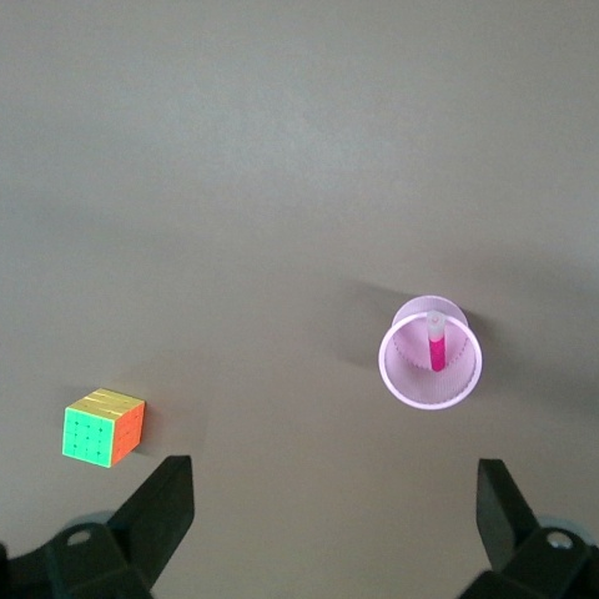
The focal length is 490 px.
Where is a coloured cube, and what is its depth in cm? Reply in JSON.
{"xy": [102, 424], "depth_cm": 52.5}
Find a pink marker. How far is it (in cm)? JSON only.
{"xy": [434, 318], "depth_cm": 41.0}
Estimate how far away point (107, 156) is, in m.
0.52
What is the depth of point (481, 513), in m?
0.14
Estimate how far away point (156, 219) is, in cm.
53.1
